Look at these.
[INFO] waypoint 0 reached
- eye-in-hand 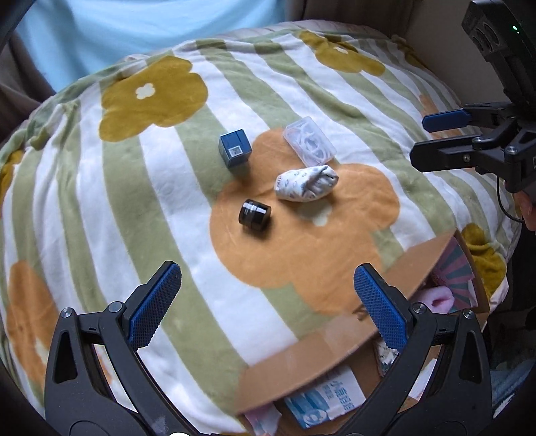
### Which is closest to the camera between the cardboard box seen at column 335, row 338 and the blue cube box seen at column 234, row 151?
The cardboard box.

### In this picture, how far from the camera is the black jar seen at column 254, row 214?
Approximately 0.254 metres.

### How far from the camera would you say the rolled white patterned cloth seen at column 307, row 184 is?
Approximately 0.251 metres.

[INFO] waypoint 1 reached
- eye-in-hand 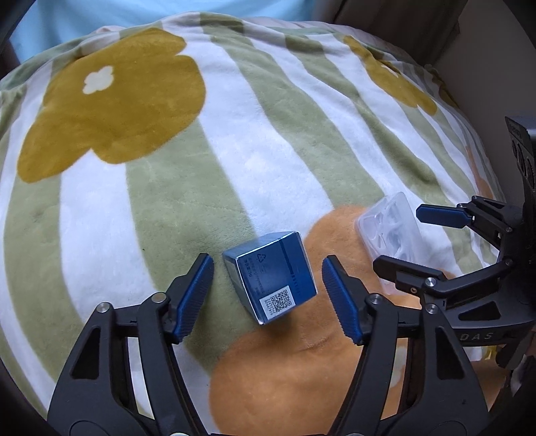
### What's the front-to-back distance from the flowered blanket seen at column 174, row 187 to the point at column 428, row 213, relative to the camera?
Approximately 0.022 metres.

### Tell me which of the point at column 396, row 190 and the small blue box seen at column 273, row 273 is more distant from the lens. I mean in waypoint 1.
The point at column 396, row 190.

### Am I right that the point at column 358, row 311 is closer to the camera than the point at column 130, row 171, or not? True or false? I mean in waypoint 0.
True.

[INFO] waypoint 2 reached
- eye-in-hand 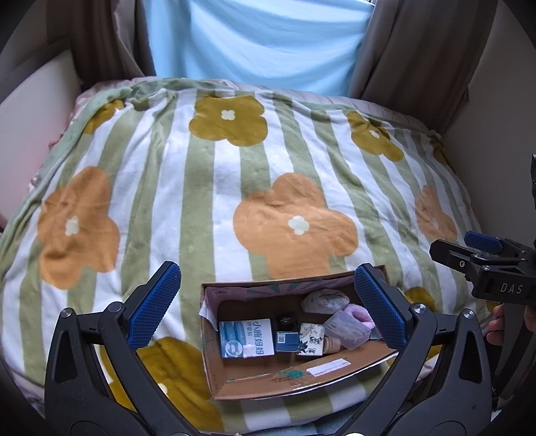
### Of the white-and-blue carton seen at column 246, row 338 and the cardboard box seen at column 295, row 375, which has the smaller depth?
The cardboard box.

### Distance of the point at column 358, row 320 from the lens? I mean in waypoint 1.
Approximately 0.065 metres.

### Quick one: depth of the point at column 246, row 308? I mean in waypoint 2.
Approximately 0.339 metres.

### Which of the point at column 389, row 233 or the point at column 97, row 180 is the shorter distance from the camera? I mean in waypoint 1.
The point at column 97, row 180.

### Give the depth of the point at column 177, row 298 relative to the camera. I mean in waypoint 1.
Approximately 0.074 metres.

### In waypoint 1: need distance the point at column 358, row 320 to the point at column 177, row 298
Approximately 0.074 metres.

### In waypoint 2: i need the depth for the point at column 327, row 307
Approximately 0.317 metres.

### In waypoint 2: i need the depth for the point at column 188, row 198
Approximately 0.443 metres.

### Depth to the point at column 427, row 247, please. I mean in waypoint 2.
Approximately 0.470 metres.

